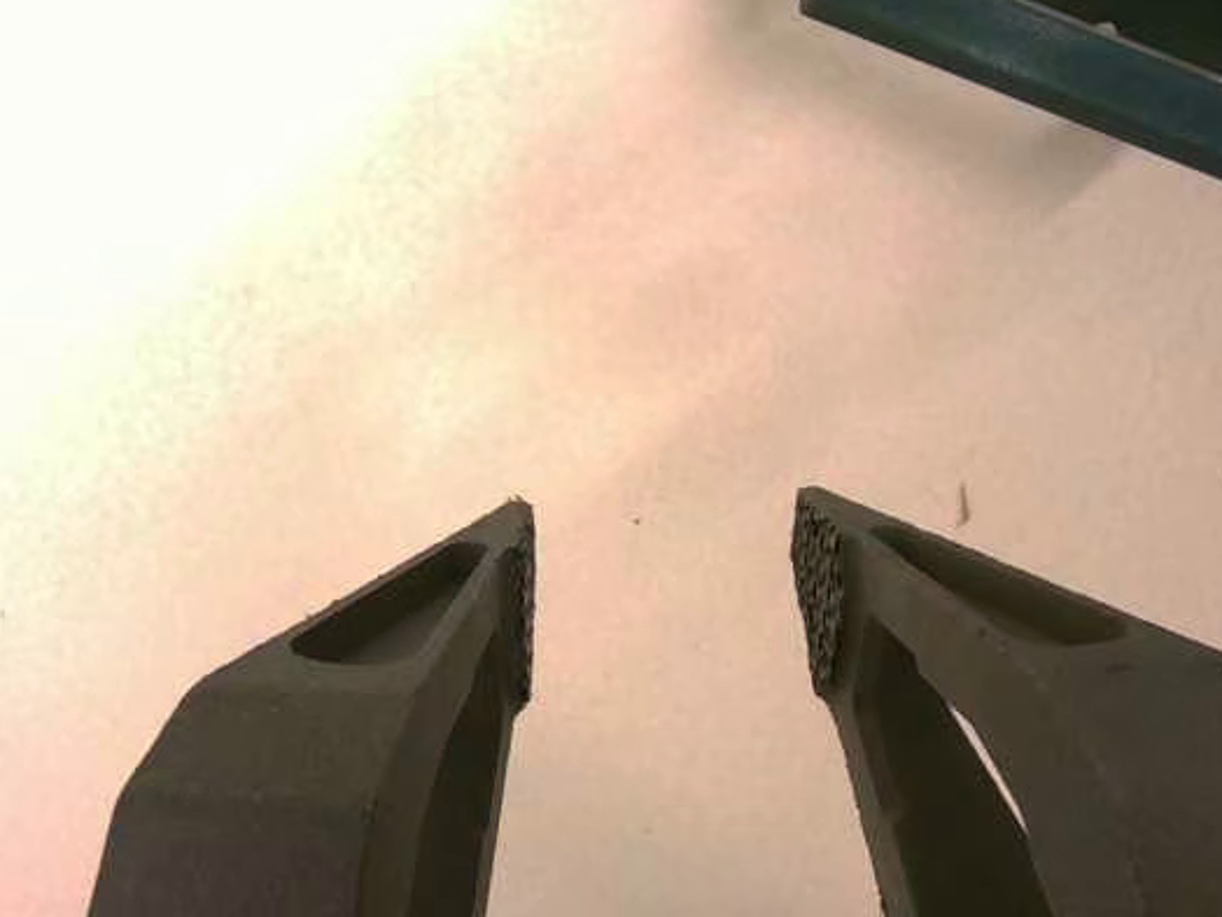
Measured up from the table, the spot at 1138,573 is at 0mm.
